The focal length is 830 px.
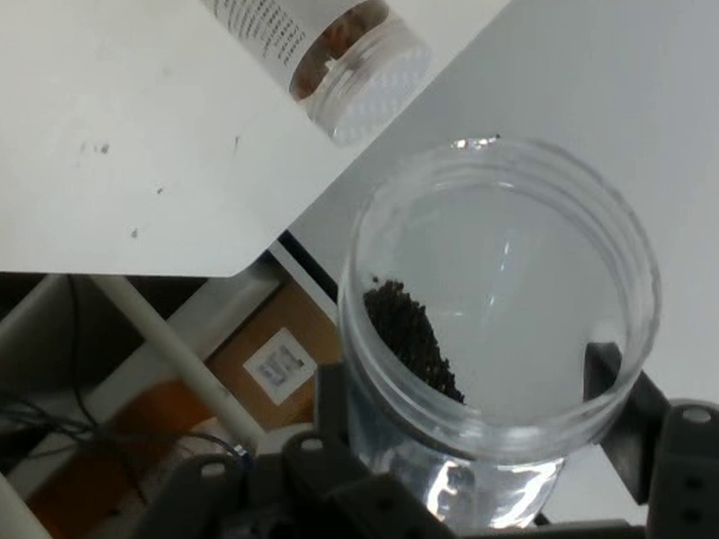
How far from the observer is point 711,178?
1.011 m

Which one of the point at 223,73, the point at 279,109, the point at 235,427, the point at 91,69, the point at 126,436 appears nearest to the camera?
the point at 91,69

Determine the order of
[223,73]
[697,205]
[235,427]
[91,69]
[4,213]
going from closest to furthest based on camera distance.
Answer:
[91,69] → [4,213] → [223,73] → [697,205] → [235,427]

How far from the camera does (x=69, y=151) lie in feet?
1.543

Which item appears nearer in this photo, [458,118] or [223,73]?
[223,73]

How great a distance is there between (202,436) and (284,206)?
0.590 metres

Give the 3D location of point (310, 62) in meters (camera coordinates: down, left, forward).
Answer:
(-0.093, 0.022, 0.381)

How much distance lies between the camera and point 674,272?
103.8 cm

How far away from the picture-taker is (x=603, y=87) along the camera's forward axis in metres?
1.035

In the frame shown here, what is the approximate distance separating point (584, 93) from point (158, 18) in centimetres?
72.2

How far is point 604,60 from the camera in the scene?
3.370 feet

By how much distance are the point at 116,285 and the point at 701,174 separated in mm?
823

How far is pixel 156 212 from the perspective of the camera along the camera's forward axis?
619mm

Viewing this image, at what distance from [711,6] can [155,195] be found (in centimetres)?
70.5

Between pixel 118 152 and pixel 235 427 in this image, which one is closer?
pixel 118 152

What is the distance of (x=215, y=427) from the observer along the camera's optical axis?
1.308 m

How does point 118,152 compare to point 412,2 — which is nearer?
point 118,152

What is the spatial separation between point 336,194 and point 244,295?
253mm

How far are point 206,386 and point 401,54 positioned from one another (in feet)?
3.016

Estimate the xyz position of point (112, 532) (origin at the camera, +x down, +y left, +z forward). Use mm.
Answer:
(421, 393, 1322)

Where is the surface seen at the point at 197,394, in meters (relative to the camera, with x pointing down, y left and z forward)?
(0.186, 0.241, 1.230)

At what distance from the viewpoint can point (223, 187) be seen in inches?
26.50

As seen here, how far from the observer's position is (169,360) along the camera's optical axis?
124.4cm
